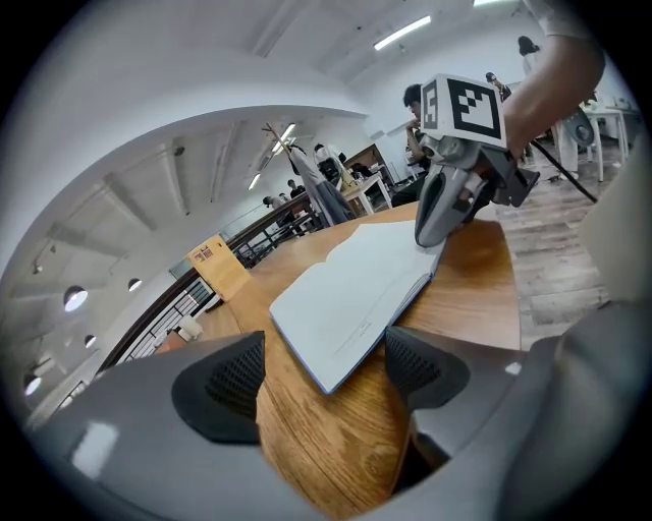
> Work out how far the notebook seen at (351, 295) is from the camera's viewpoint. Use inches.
The photo places the notebook seen at (351, 295) at a depth of 7.6 in.
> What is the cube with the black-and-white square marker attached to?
The other hand-held gripper
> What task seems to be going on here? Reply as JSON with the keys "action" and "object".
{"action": "opening or closing", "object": "book"}
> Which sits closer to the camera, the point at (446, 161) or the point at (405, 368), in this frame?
Weighing the point at (446, 161) against the point at (405, 368) for camera distance, the nearer is the point at (405, 368).
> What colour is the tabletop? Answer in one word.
Brown
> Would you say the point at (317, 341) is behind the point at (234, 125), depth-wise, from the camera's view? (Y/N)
N.
